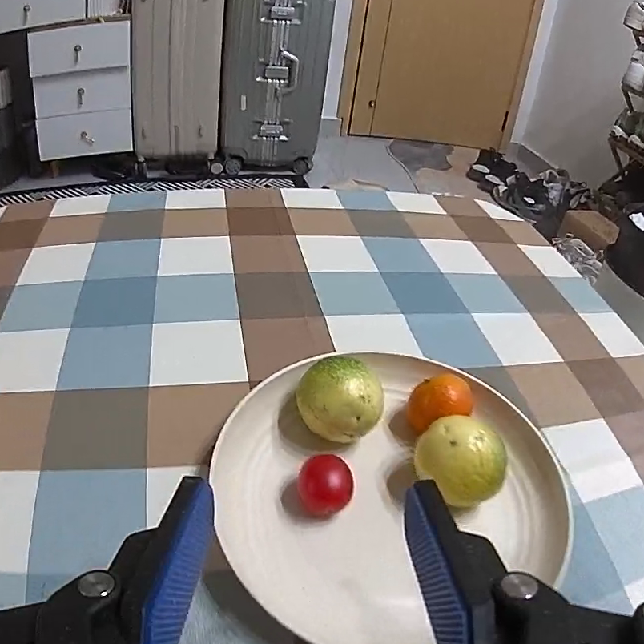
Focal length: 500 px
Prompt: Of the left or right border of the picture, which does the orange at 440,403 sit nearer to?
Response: Right.

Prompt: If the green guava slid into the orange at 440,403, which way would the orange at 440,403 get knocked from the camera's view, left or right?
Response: Right.

